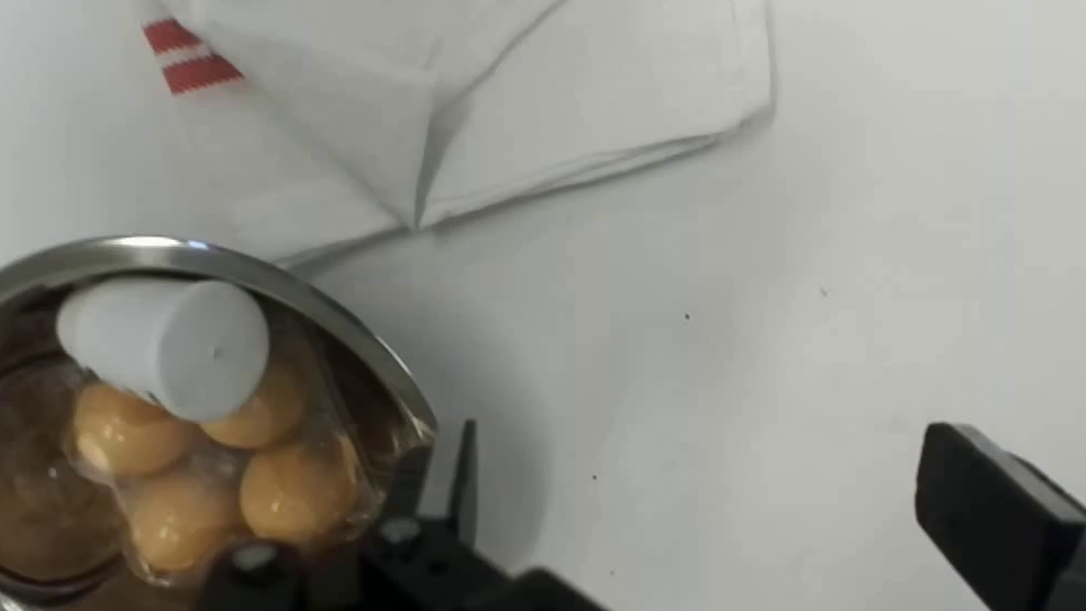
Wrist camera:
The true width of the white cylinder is 1.6 inches.
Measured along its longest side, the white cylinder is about 2.5 inches.
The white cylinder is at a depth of 10.3 inches.
